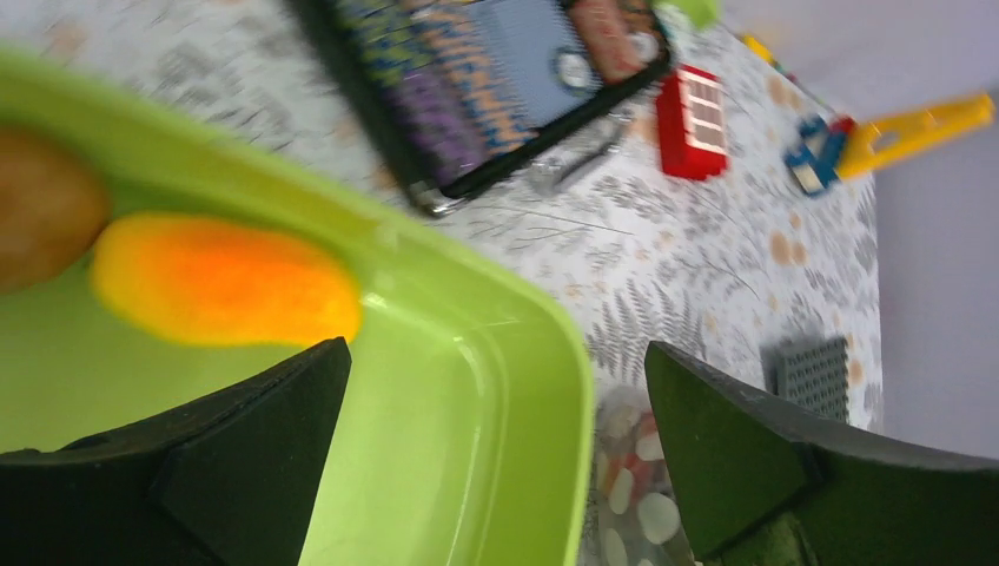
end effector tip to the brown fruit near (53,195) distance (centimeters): 18.8
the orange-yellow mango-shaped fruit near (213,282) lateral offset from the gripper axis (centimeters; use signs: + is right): -12.7
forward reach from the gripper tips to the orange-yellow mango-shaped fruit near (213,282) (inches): 2.6
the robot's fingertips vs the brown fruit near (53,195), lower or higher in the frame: lower
